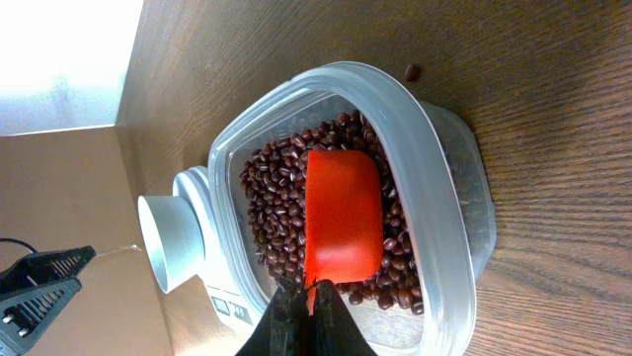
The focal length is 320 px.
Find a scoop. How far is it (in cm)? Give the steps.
Pixel: (343, 203)
Endpoints: (344, 150), (344, 282)
Span in the image = 282 − 150 = 132 px
Physical span ≈ 5.3 cm
Distance = focal length × physical span ÷ span in the image = 320 × 5.3 ÷ 132 = 12.8 cm
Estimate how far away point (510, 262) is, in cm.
14.2
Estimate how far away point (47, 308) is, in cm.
35.2
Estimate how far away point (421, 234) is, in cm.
8.5
